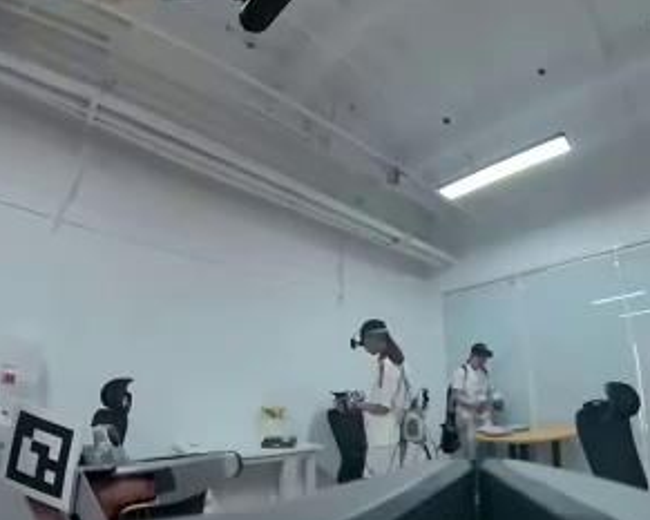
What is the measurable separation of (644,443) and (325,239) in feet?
11.659

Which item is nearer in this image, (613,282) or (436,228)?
(613,282)

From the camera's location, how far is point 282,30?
100.66 inches

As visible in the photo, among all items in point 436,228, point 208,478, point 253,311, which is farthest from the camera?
point 436,228

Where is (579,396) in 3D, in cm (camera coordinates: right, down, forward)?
(214.3, 122.4, 221.7)

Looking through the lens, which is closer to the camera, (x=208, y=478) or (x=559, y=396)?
(x=208, y=478)

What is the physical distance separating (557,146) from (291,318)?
2.587 m

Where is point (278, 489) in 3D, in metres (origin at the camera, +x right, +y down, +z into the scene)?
(-0.510, 1.803, 2.537)

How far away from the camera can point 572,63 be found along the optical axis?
2083mm

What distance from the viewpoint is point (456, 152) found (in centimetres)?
311.2

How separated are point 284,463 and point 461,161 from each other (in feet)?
10.883

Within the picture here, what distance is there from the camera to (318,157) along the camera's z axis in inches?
145.42

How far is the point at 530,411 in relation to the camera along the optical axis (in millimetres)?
2580

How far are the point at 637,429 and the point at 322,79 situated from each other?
13.324 feet

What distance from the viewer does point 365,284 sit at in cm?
361.6

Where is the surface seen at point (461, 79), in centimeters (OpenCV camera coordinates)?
(103.7, -159.5, 260.1)

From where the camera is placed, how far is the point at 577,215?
2.677 m

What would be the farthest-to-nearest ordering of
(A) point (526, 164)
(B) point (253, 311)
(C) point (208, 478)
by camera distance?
(B) point (253, 311) → (A) point (526, 164) → (C) point (208, 478)

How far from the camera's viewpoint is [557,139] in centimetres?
188.3

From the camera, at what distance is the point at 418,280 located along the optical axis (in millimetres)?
3986

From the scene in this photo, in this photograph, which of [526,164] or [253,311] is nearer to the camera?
[526,164]

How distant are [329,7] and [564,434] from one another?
11.876 ft

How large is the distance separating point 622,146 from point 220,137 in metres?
3.872
